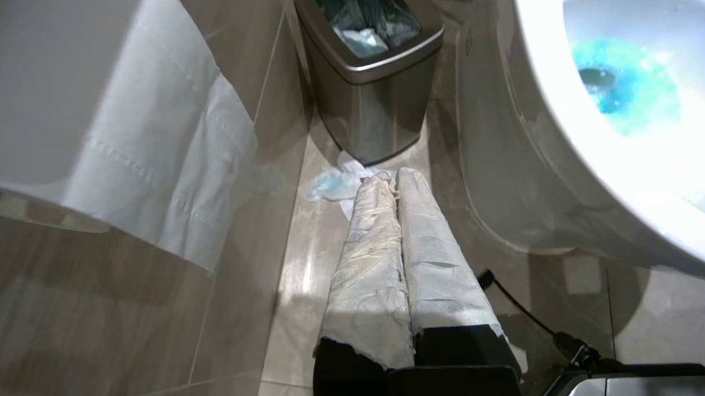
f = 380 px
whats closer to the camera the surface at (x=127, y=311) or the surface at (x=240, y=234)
The surface at (x=127, y=311)
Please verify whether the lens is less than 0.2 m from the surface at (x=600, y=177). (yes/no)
No
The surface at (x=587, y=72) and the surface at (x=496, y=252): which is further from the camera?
The surface at (x=496, y=252)
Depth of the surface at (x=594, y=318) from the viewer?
About 0.670 m
